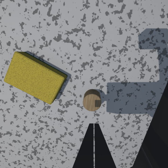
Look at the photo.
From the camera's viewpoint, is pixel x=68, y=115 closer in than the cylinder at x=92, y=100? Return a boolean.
False

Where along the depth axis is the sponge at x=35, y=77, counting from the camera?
Around 0.228 metres

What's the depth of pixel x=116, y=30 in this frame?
Around 0.222 metres

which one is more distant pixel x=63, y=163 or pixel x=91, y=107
Pixel x=63, y=163

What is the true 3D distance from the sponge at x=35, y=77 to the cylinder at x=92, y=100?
Around 0.119 metres

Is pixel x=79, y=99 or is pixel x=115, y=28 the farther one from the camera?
Pixel x=79, y=99

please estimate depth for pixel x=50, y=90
Around 0.232 metres

